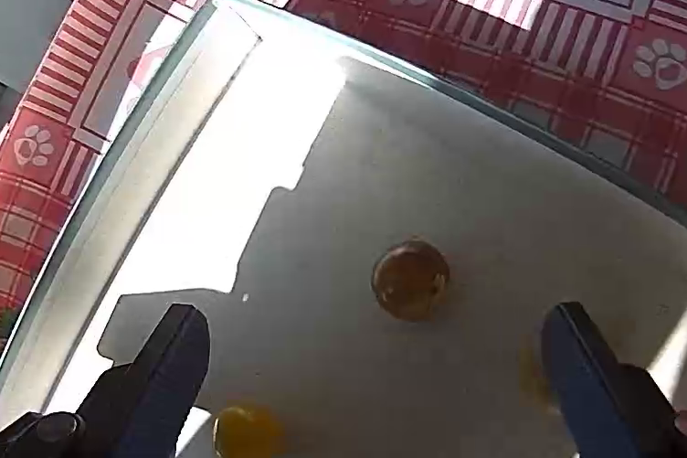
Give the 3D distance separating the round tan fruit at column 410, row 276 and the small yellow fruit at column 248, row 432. 7.1 centimeters
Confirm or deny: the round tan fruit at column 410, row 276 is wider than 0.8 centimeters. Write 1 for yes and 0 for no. 1
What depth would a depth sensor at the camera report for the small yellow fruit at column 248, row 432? 15.8 centimeters
